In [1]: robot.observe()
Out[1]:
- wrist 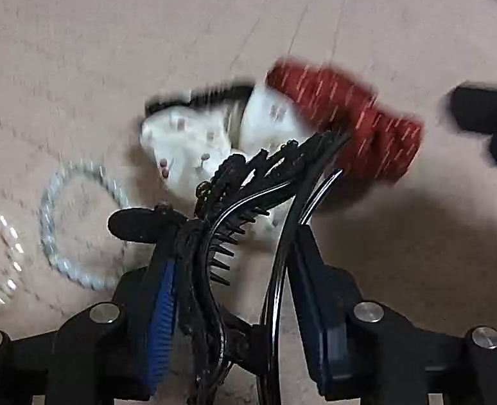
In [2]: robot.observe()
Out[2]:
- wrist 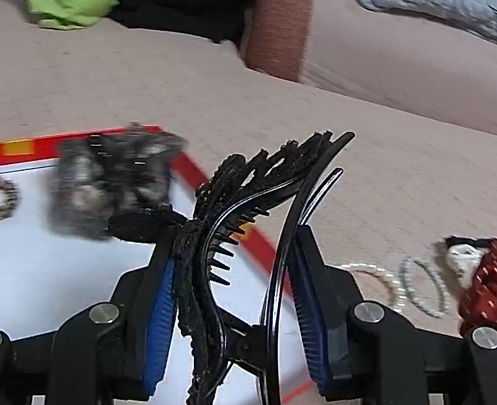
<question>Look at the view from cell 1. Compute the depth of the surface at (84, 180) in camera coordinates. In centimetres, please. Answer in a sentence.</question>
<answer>Looking through the camera, the surface at (84, 180) is about 18.5 cm away.</answer>
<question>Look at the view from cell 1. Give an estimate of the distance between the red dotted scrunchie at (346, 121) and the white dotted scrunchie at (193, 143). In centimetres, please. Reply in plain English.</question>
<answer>Straight-line distance, the red dotted scrunchie at (346, 121) to the white dotted scrunchie at (193, 143): 6.9 cm.</answer>
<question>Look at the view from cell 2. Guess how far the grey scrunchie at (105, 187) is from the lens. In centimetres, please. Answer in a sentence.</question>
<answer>The camera is separated from the grey scrunchie at (105, 187) by 25.5 cm.</answer>
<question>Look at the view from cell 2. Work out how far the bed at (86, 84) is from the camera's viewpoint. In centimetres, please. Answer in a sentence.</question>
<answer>The camera sees the bed at (86, 84) at a depth of 45.2 cm.</answer>
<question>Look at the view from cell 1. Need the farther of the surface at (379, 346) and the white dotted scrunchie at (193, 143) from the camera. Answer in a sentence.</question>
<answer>Of the surface at (379, 346) and the white dotted scrunchie at (193, 143), the more distant from the viewpoint is the white dotted scrunchie at (193, 143).</answer>
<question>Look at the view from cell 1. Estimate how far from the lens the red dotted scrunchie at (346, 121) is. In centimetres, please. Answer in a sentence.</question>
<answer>The image puts the red dotted scrunchie at (346, 121) at a depth of 16.7 cm.</answer>
